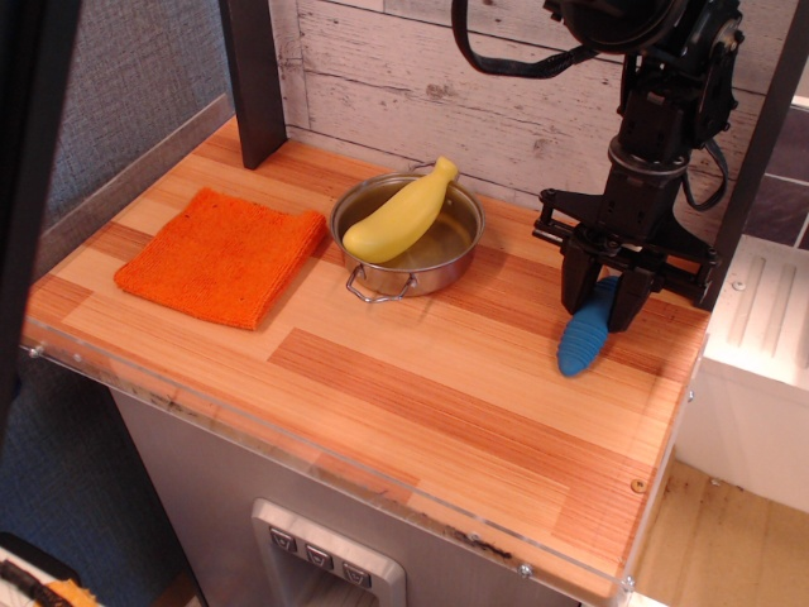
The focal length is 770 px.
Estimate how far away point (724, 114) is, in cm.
37.9
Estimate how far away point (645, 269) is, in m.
0.417
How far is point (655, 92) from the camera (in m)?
0.367
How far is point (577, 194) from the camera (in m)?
0.441
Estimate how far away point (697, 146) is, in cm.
37.2
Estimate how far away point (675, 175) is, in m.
0.380
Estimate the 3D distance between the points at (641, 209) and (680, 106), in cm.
6.0
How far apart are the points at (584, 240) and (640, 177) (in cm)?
6.1
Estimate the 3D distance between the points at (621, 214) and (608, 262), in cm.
3.8
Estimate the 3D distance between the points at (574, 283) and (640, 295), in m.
0.039
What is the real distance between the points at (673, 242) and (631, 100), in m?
0.083
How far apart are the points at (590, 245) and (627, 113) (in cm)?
8.4
